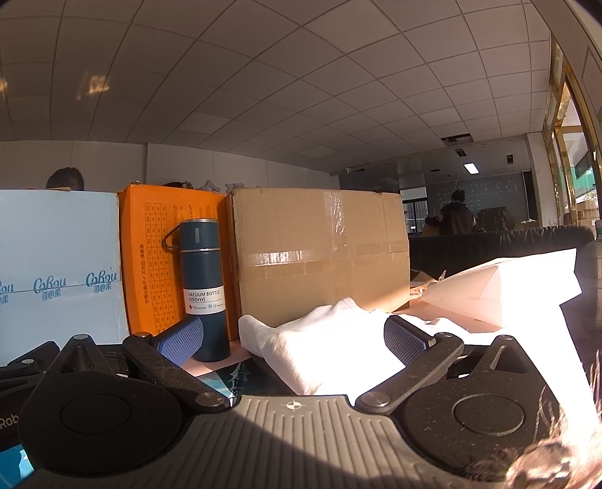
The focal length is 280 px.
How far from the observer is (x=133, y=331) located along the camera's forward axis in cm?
38.2

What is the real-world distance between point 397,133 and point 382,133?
10.73 inches

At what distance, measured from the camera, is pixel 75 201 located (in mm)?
318

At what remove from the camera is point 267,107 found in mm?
3230

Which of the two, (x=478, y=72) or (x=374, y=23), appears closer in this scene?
(x=374, y=23)

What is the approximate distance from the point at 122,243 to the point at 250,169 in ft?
16.008

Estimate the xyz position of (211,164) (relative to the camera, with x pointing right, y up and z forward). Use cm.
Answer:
(-136.1, 144.9, 447.4)

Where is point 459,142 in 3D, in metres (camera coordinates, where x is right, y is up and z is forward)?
(3.154, 2.018, 4.315)

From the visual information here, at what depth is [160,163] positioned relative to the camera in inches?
152.55

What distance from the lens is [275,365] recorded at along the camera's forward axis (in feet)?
0.883

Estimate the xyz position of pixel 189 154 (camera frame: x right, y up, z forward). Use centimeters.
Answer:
(-168.2, 156.9, 420.6)

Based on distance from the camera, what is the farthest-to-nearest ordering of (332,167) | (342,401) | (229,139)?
(332,167)
(229,139)
(342,401)

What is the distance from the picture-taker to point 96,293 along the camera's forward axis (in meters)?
0.342

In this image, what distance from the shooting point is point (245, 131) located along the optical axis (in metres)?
3.884

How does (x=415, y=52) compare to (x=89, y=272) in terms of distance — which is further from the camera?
(x=415, y=52)

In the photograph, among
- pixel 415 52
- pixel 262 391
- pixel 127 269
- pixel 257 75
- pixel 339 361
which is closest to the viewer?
pixel 339 361

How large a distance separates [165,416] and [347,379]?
204 millimetres

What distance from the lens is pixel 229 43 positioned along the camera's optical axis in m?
1.902

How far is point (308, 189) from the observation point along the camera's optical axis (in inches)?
21.39

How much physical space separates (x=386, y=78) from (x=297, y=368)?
10.631 ft

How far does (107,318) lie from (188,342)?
34.1 cm

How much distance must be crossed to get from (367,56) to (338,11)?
72.6cm

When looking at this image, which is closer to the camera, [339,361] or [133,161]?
[339,361]
